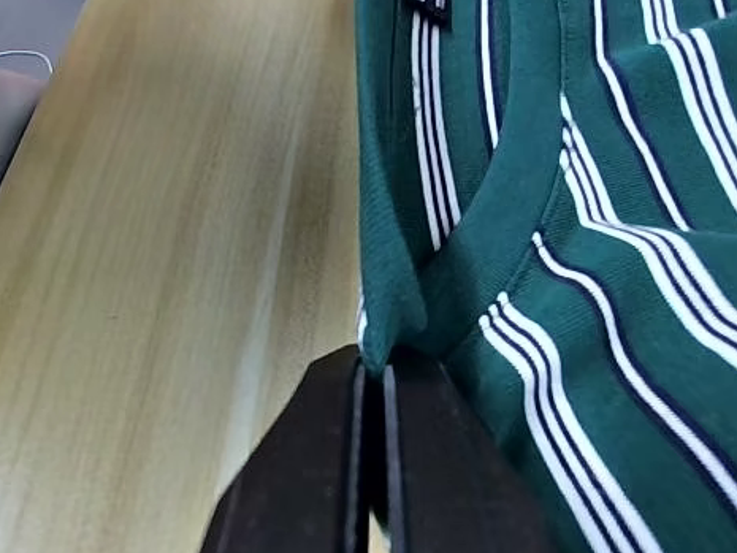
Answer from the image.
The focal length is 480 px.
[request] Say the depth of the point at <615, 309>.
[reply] 10.3 cm
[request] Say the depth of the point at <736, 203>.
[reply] 12.1 cm
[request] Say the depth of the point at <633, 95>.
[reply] 13.2 cm
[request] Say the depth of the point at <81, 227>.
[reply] 16.0 cm
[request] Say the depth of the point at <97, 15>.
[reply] 20.6 cm
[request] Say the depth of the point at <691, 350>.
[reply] 9.9 cm
